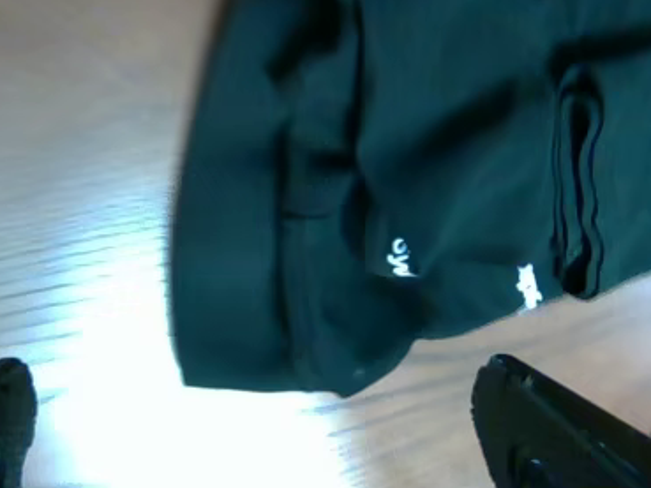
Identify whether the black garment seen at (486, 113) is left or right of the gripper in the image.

Right, judging by the image.

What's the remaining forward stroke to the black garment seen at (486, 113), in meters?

0.177 m in the pointing direction.

